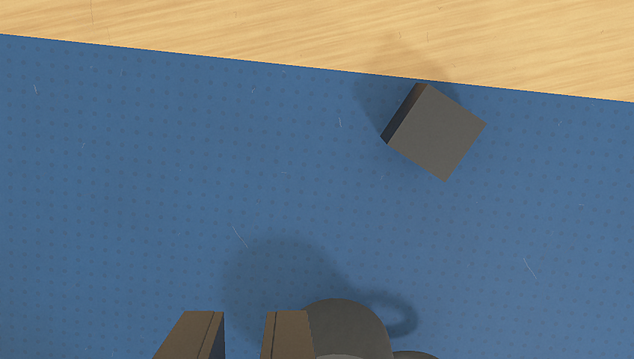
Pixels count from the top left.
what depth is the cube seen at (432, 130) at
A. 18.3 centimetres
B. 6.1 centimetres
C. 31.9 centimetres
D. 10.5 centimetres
C
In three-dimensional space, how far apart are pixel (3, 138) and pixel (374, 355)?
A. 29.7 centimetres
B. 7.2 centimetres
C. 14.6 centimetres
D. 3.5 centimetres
A
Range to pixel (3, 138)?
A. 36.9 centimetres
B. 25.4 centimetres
A
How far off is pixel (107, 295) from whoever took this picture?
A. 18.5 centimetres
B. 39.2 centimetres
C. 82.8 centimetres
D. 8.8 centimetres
B
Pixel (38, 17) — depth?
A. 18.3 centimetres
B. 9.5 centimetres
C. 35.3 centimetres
C
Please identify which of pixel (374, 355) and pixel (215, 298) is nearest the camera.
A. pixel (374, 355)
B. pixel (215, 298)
A
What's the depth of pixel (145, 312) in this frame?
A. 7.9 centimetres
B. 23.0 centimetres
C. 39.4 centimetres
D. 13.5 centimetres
C
